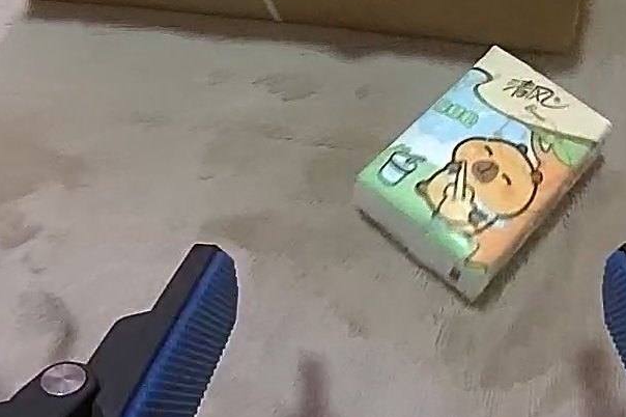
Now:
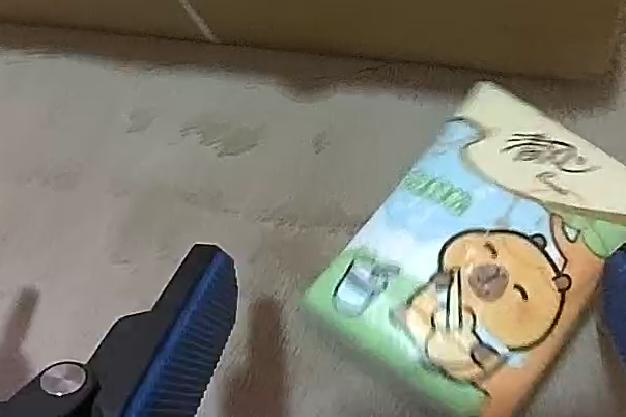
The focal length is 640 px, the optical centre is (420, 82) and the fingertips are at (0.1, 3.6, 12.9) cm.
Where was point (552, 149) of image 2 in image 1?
[537, 91]
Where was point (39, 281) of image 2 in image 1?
[133, 197]
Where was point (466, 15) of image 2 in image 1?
out of view
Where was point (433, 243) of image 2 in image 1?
[449, 144]
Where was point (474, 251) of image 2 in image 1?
[477, 151]
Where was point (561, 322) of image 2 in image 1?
[534, 203]
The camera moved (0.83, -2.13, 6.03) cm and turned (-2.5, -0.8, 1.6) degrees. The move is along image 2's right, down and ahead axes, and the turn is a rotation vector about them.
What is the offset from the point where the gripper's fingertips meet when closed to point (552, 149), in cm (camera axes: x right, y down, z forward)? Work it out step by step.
Same point in image 1: (537, 91)
Lens distortion: small
Corrected for the turn = (537, 91) rotated by (2.5, 0.8, -1.6) degrees = (546, 60)
Disparity in y = 60 − 149 = -89 px
Pixels from centre = 60 − 82 = -22 px
Depth = (focal length × move down − pixels from centre × move ahead) ÷ disparity = (640 × (-2.13) − (-22) × 6.03) ÷ (-89) = (-1363.2 − (-132.66)) ÷ (-89) = -1230.54 ÷ (-89) = 13.8 cm
Right of the camera = (x − centre x) × depth ÷ focal length = (552 − 420) × 13.8 ÷ 640 = 2.8 cm
Down from the camera = (y − centre y) × depth ÷ focal length = (149 − 82) × 13.8 ÷ 640 = 1.4 cm
From the fingertips = (right, down, depth) − fingertips = (2.8, 1.4, 13.8) − (0.1, 3.6, 12.9) = (2.7, -2.2, 0.9) cm
Between the fingers? no
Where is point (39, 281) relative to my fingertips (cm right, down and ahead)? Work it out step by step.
Same point in image 1: (133, 197)
Lens distortion: too large to triangulate
Depth ≈ 14.8 cm
Right of the camera ≈ -10.5 cm
Down from the camera ≈ 5.5 cm
From the fingertips = (right, down, depth) − fingertips = (-10.5, 5.5, 14.8) − (0.1, 3.6, 12.9) = (-10.6, 1.9, 1.9) cm
Between the fingers? no
